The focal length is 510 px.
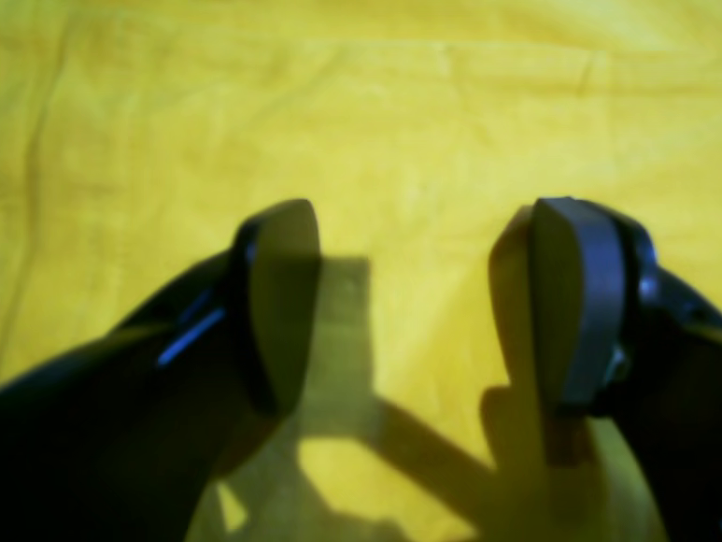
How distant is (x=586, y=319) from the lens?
75mm

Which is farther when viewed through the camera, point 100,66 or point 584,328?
point 100,66

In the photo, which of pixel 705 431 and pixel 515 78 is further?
pixel 515 78

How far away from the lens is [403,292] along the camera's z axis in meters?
0.114

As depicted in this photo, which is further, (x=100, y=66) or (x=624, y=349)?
(x=100, y=66)

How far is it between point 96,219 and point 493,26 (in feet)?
0.347

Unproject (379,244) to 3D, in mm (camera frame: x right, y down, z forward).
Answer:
(5, -6, 121)

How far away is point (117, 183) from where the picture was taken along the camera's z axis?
0.124m

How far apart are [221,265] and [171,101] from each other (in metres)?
0.058

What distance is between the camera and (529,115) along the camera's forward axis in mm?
121

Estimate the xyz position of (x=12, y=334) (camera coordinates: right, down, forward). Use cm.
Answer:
(-7.4, 1.4, 12.1)

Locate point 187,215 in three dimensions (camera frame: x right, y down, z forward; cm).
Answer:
(-3.9, -1.3, 12.2)

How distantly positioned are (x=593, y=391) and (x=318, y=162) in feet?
0.274

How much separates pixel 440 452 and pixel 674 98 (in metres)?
0.102

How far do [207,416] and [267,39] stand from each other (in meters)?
0.094

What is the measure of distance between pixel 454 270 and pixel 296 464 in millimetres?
54

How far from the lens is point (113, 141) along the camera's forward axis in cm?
12.5

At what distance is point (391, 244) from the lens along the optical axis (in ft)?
0.395

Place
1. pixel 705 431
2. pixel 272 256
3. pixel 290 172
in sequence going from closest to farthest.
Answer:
pixel 705 431 < pixel 272 256 < pixel 290 172

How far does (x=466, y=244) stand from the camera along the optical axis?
0.116m

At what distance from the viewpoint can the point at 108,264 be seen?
0.122m

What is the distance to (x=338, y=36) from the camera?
0.133 metres

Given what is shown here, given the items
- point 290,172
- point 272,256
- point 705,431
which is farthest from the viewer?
point 290,172
